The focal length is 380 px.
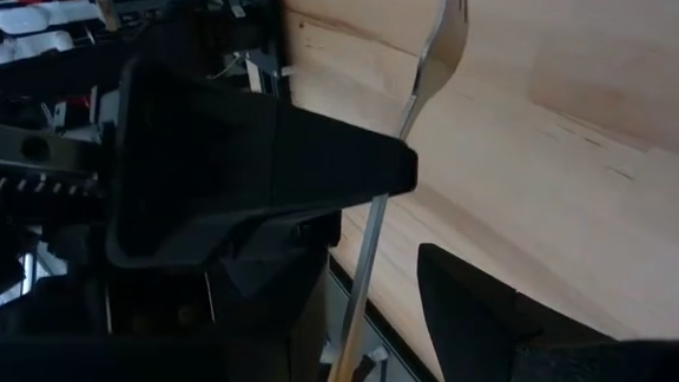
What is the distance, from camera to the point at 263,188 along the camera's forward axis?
99mm

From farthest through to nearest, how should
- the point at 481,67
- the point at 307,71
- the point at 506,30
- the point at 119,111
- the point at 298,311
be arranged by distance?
the point at 307,71
the point at 481,67
the point at 506,30
the point at 119,111
the point at 298,311

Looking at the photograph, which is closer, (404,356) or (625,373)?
(625,373)

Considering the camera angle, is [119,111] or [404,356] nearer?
[119,111]

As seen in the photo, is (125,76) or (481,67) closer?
(125,76)

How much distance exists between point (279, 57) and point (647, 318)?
0.48 m

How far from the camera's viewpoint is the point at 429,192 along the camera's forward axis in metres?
0.36

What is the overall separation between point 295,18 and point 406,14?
212 mm

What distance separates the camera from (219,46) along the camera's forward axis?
0.49 metres

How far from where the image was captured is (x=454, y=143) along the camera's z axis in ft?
1.01

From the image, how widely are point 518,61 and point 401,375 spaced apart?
0.45 meters

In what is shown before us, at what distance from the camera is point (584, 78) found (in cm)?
20.3

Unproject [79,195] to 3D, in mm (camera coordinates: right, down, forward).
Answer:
(-76, 1, 113)

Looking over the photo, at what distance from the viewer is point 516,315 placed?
64 mm

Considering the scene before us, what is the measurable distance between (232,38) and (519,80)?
375 millimetres

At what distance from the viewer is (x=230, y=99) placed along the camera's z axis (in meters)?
0.10

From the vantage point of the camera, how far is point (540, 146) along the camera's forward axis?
0.24 meters

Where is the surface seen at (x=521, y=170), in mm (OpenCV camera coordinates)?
(125, -14, 259)

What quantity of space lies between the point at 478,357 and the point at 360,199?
4.3 centimetres

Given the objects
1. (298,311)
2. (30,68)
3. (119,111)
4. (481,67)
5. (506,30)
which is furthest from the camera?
(30,68)

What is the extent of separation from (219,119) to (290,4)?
0.42 m

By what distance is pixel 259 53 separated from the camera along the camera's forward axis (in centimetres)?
54.2

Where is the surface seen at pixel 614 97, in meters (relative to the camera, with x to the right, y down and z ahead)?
(0.142, -0.048, 0.193)
